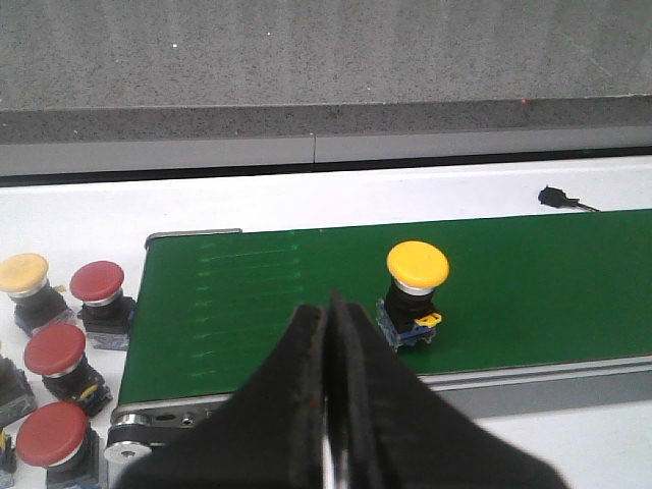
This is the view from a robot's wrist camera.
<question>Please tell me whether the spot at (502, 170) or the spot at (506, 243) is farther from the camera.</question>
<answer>the spot at (502, 170)</answer>
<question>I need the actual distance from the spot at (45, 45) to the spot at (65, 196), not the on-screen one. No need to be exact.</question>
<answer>about 201 mm</answer>
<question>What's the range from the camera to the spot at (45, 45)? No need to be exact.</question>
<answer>about 613 mm</answer>
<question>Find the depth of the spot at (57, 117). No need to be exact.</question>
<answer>about 518 mm</answer>
